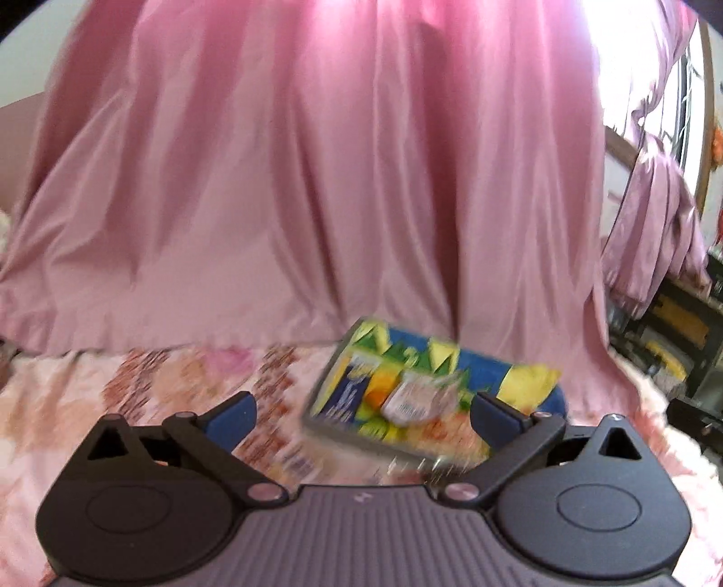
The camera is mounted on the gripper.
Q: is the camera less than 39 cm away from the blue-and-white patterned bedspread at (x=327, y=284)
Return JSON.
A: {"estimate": null}
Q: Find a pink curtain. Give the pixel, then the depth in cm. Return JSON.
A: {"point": [294, 180], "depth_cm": 48.8}
